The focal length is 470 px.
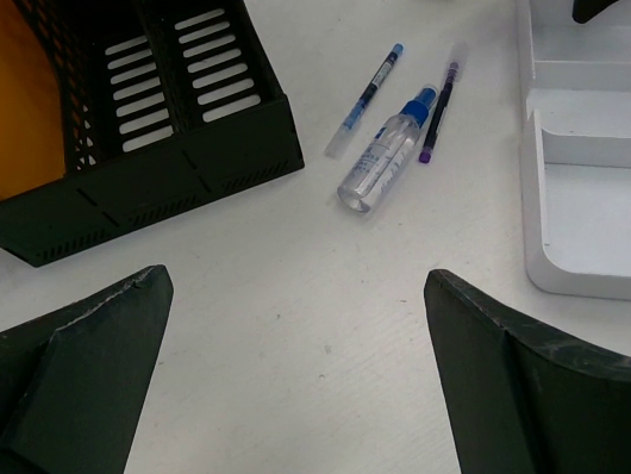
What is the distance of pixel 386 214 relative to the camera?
1.250 feet

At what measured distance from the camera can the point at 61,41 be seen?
1.363ft

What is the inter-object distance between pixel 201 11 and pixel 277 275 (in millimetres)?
330

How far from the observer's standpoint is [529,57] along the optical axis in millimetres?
400

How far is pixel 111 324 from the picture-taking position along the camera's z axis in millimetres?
109

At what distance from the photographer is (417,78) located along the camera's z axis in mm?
439

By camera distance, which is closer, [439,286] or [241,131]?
[439,286]

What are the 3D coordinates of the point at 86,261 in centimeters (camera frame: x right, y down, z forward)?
(-19.6, 2.1, 39.8)

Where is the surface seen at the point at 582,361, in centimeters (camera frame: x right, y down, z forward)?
(4.3, 2.0, 7.5)

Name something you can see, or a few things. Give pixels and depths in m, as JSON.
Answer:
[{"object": "spray bottle", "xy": [387, 153], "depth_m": 0.372}]

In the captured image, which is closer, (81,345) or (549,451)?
(549,451)

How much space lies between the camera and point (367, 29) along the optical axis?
0.47 meters

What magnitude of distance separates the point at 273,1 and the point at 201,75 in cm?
12.7

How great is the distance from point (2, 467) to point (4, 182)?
1.128 feet

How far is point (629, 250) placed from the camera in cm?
34.0

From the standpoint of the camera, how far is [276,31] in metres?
0.49

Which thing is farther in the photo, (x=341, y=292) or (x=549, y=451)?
(x=341, y=292)

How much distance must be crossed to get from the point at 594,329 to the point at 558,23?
29.5 centimetres
